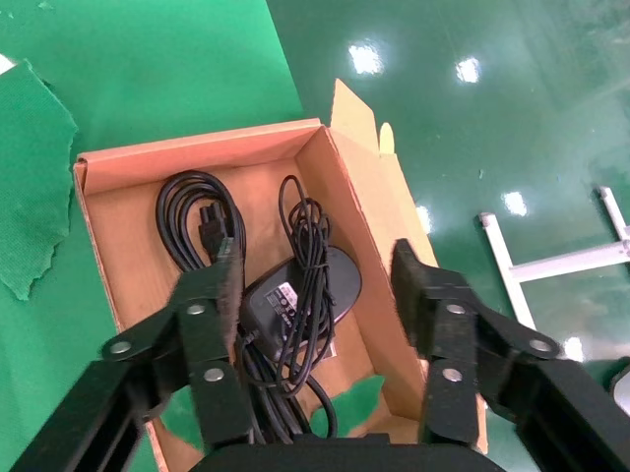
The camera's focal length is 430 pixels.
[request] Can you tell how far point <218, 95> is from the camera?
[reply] about 35.1 cm
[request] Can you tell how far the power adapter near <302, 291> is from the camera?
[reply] about 29.2 cm
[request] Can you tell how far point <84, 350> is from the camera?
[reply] about 25.1 cm
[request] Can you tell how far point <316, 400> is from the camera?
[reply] about 32.0 cm
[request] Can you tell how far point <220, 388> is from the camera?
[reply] about 8.5 cm
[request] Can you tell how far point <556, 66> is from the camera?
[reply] about 211.2 cm
